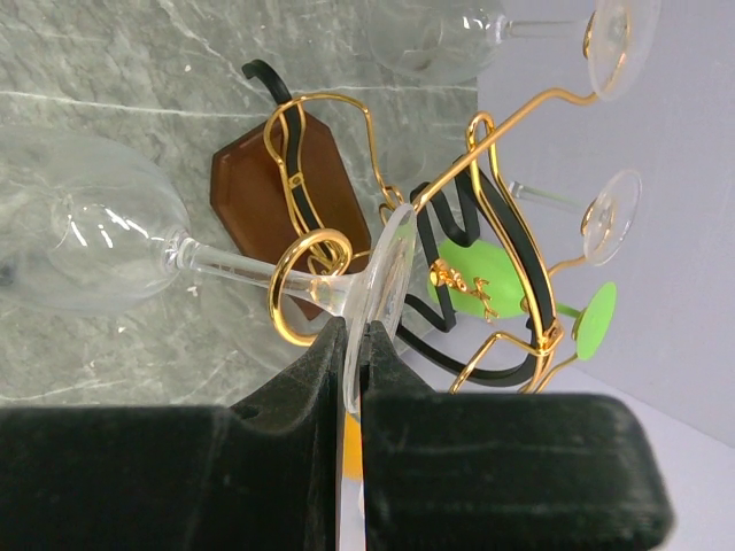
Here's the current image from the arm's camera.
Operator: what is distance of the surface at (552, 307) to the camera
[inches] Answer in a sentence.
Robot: The surface at (552, 307) sits about 10.0 inches away.
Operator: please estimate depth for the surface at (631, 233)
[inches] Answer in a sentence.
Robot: Its depth is about 20.7 inches.
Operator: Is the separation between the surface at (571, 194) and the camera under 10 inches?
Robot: No
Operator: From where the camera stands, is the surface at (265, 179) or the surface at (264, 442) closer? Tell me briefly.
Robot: the surface at (264, 442)
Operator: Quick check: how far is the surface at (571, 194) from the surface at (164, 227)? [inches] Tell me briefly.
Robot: Just about 20.5 inches.
